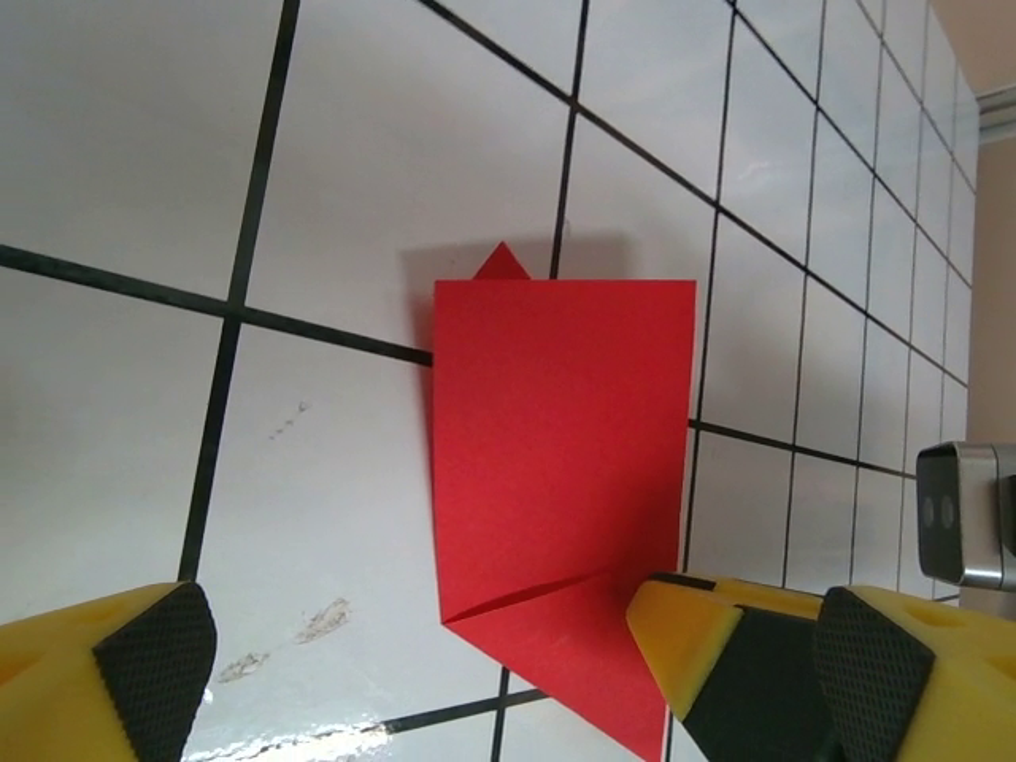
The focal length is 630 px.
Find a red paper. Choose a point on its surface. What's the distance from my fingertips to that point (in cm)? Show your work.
Where the fingertips would meet: pixel (514, 613), depth ≈ 9.4 cm
Red paper: pixel (562, 377), depth ≈ 18.9 cm
Ahead = object depth - fingertip depth = 18.9 - 9.4 = 9.5 cm
Right of the fingertips ≈ 1.6 cm
Down from the fingertips ≈ -3.6 cm
Distance = √(ahead² + right² + down²) = √(9.5² + 1.6² + (-3.6)²) = 10.3 cm
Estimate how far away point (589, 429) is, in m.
0.20
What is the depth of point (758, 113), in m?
0.31
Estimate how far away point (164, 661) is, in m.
0.08
